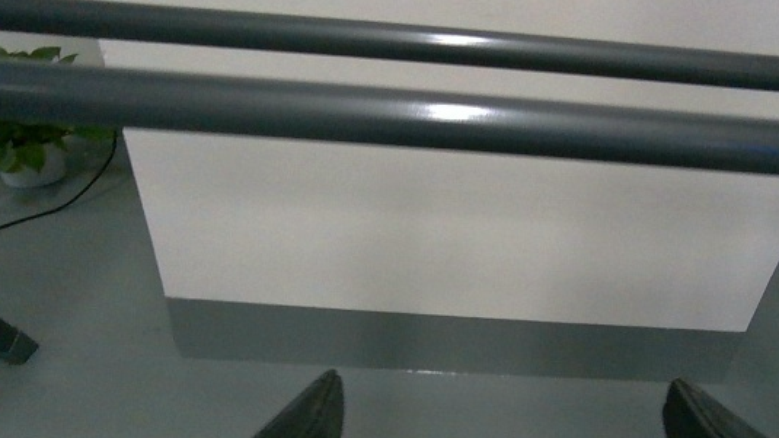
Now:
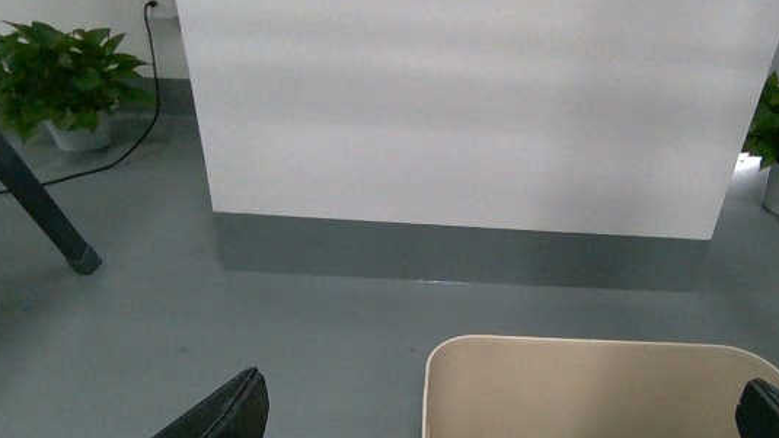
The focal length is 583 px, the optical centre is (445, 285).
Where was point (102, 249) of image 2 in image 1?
[40, 328]
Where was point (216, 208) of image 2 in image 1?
[167, 293]
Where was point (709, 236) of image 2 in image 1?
[744, 328]
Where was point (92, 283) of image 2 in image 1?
[23, 377]
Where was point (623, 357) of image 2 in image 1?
out of view
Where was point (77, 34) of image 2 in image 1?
[20, 56]
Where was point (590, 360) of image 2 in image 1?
out of view
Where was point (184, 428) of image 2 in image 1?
on the gripper
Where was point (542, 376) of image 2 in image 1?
out of view
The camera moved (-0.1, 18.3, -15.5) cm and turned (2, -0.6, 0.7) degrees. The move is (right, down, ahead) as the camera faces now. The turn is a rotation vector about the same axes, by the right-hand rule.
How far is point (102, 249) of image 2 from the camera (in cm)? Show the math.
Same point in image 1: (40, 328)
Lens distortion: small
Corrected for the turn = (40, 328) rotated by (-2, 0.6, -0.7) degrees = (48, 353)
Parallax in y = 353 - 249 = 104 px
Pixels from centre = 353 - 285 = 68 px
Depth = (focal length * move down - pixels from centre * move ahead) / parallax = (583 * 18.3 - 68 * (-15.5)) / 104 = (10668.9 - (-1054)) / 104 = 11722.9 / 104 = 112.7 cm
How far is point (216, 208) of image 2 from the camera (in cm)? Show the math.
Same point in image 1: (167, 293)
Lens distortion: small
Corrected for the turn = (167, 293) rotated by (-2, 0.6, -0.7) degrees = (174, 317)
Parallax in y = 317 - 208 = 109 px
Pixels from centre = 317 - 285 = 32 px
Depth = (focal length * move down - pixels from centre * move ahead) / parallax = (583 * 18.3 - 32 * (-15.5)) / 109 = (10668.9 - (-496)) / 109 = 11164.9 / 109 = 102.4 cm
